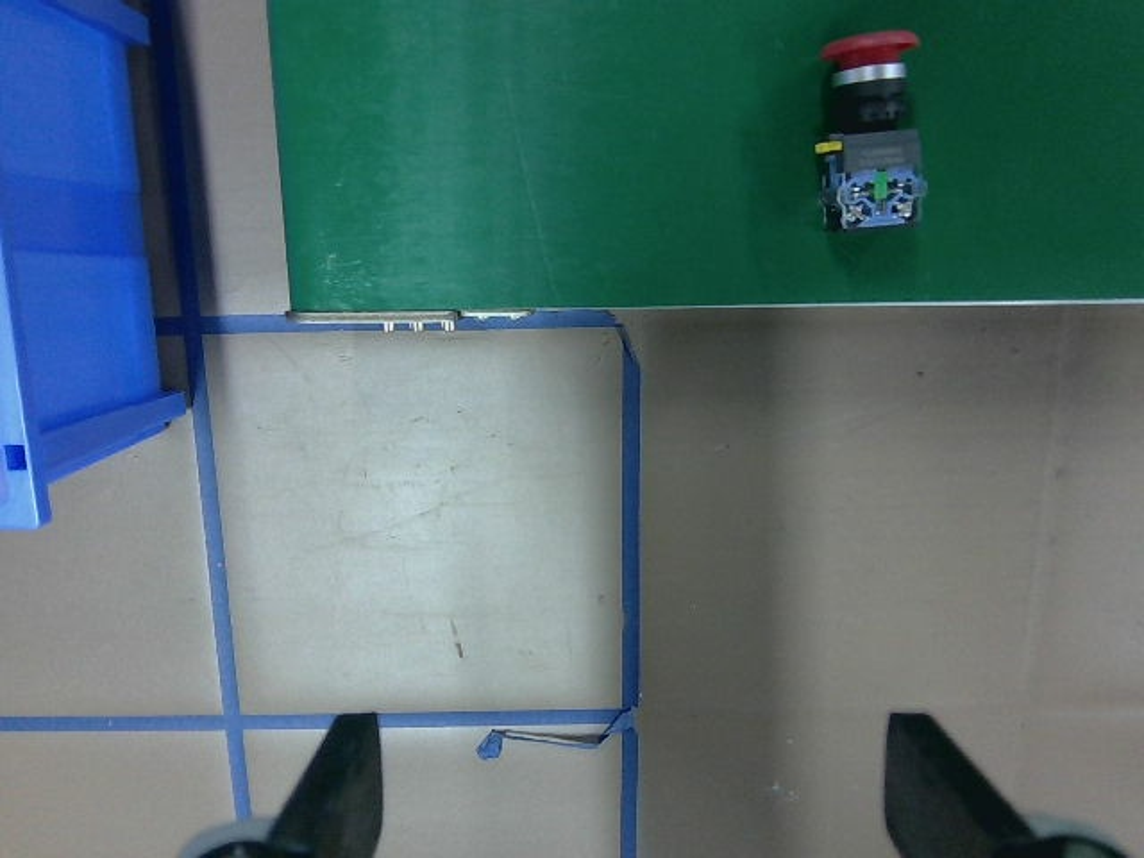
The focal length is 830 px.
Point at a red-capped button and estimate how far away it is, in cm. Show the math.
Pixel: (883, 45)
Edge pixels: (821, 56), (920, 42)
Size in pixels = √((920 - 821)² + (56 - 42)²) = 100 px
Physical size ≈ 4.0 cm
Depth = focal length · physical size / size in pixels = 830 · 4.0 / 100 = 33.2 cm
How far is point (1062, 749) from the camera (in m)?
0.51
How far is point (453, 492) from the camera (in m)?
0.47
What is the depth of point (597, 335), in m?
0.46
